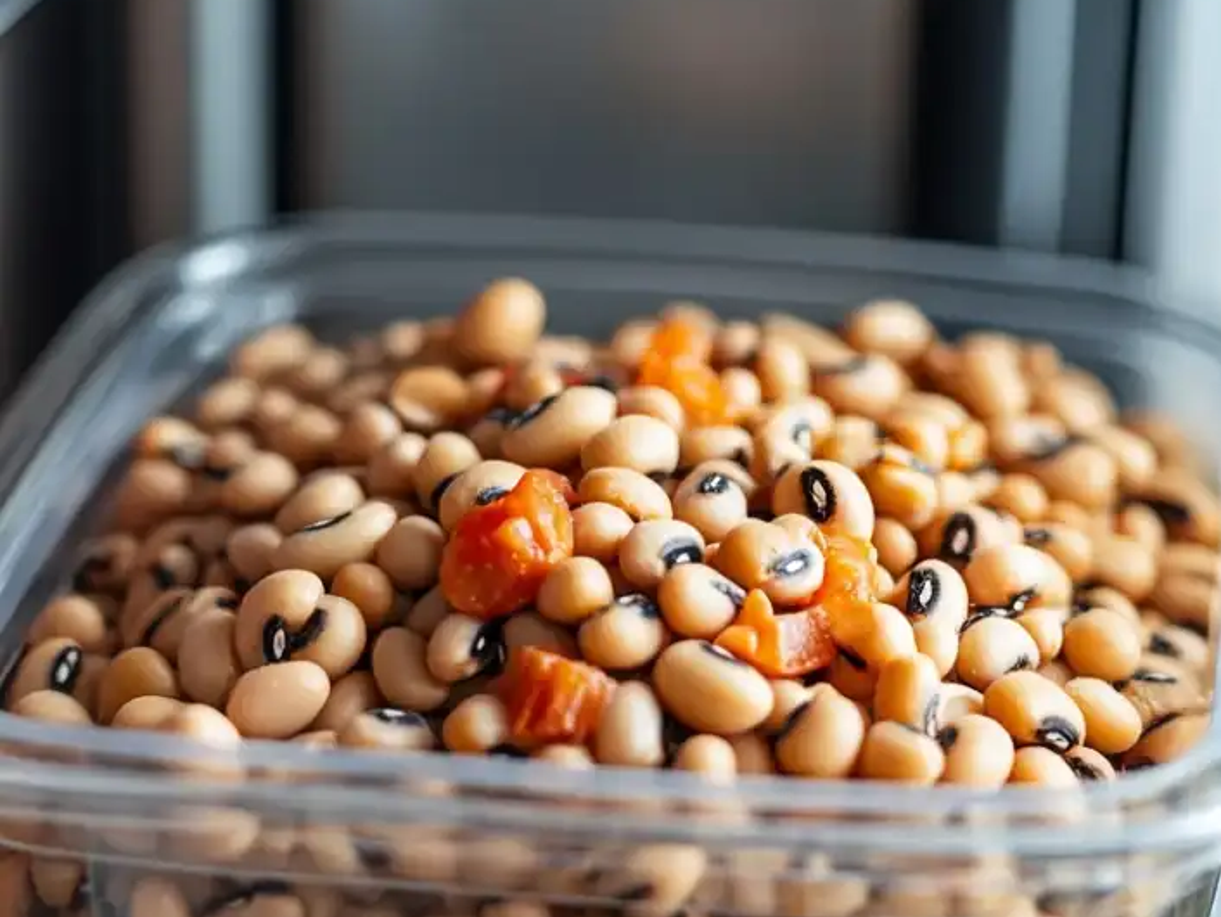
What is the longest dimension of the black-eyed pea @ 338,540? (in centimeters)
1.2 centimeters
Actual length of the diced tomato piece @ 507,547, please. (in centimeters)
1.5 centimeters
